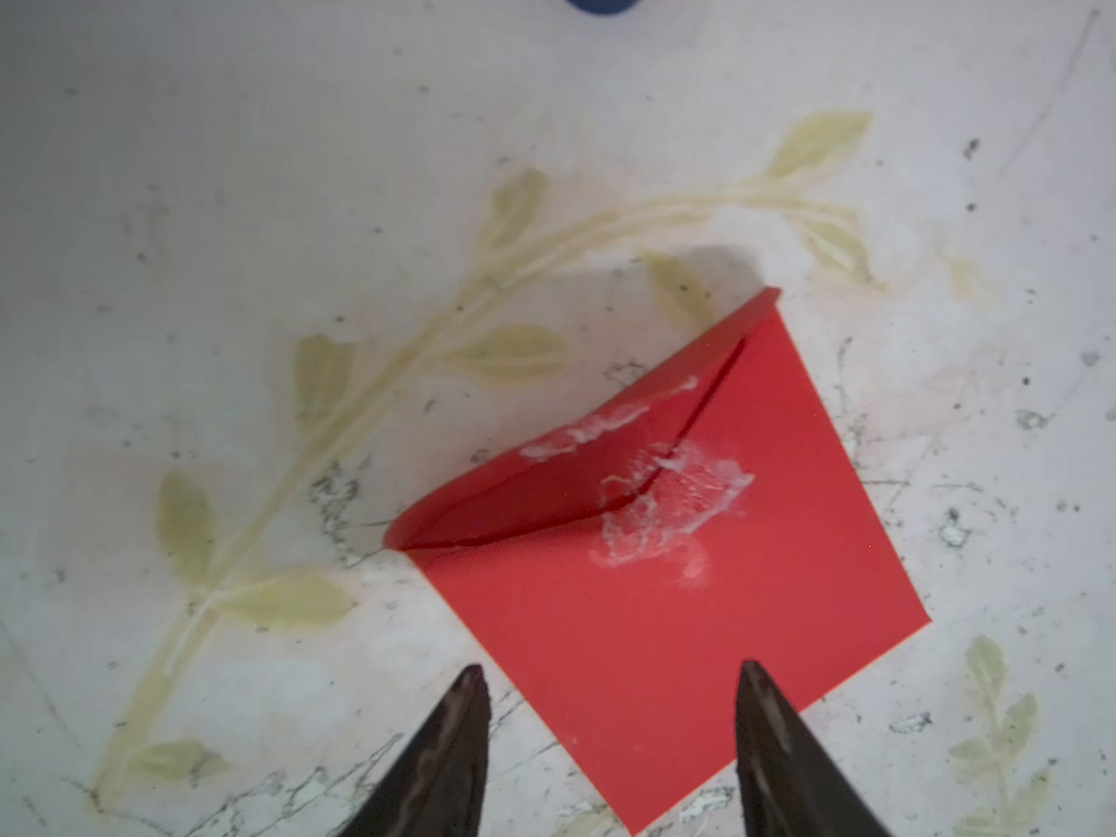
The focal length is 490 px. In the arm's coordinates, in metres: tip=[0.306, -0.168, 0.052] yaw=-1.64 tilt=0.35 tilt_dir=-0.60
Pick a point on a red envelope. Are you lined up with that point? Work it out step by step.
Red envelope: pixel (665, 566)
Going straight down, the gripper lands at: (587, 591)
Error right in the picture ≈ 0.022 m
Error up in the picture ≈ 0.005 m
Picture right, in the arm's axes = (cos(yaw), sin(yaw)) = (cos(-1.64), sin(-1.64)) = (-0.069, -0.998)
Picture up, in the arm's axes = (-sin(yaw), cos(yaw)) = (0.998, -0.069)
Move = error right · picture right + error up · picture up = 0.022 · (-0.069, -0.998) + 0.005 · (0.998, -0.069) = (0.003, -0.022) m
Target = tip + move = (0.306, -0.168) + (0.003, -0.022) = (0.309, -0.190) m
Distance to move = √(0.003² + (-0.022)²) = 0.022 m
Lined up (within 0.02 m)? 0.022 ≥ 0.02, so no
